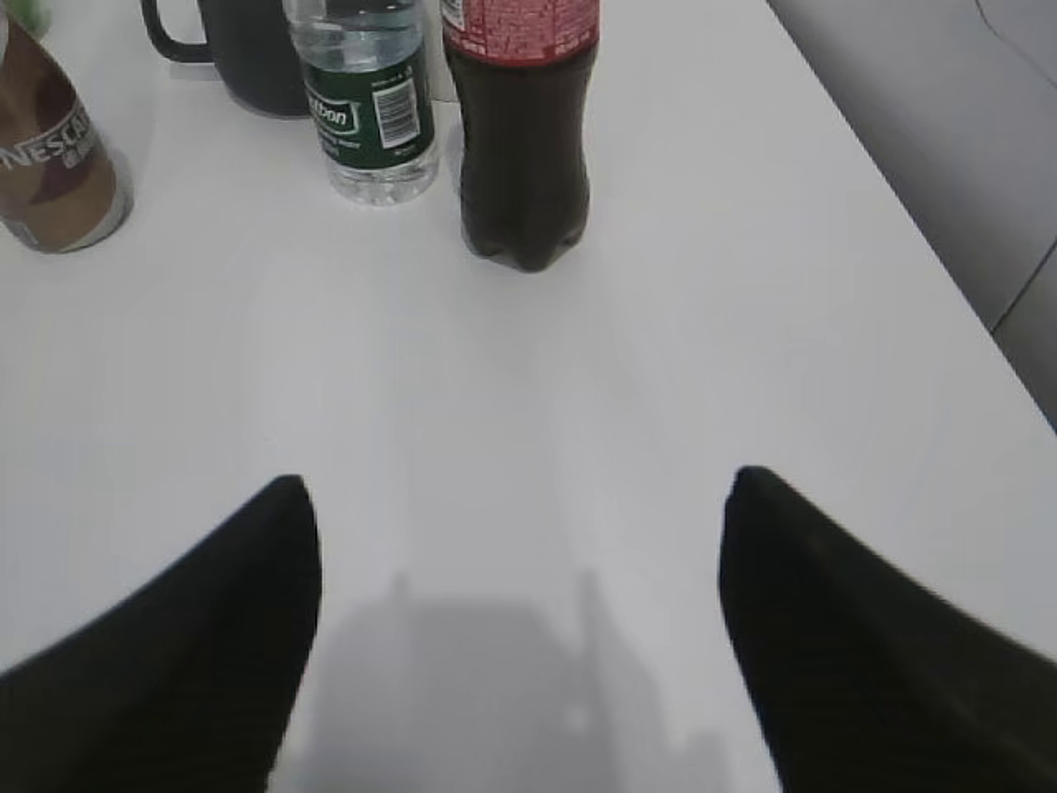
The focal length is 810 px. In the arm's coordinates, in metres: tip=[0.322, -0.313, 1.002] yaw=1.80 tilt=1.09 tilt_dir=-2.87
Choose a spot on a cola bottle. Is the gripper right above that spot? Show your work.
Cola bottle: pixel (521, 134)
Going straight down, the gripper lands at: (557, 775)
Error right in the picture ≈ -0.003 m
Error up in the picture ≈ 0.204 m
Picture right, in the arm's axes = (cos(yaw), sin(yaw)) = (cos(1.80), sin(1.80)) = (-0.227, 0.974)
Picture up, in the arm's axes = (-sin(yaw), cos(yaw)) = (-0.974, -0.227)
Move = error right × picture right + error up × picture up = -0.003 × (-0.227, 0.974) + 0.204 × (-0.974, -0.227) = (-0.198, -0.049) m
New position = tip + move = (0.322, -0.313) + (-0.198, -0.049) = (0.124, -0.362) m
Length of the move = √((-0.198)² + (-0.049)²) = 0.204 m
Lined up (within 0.02 m)? 0.204 ≥ 0.02, so no
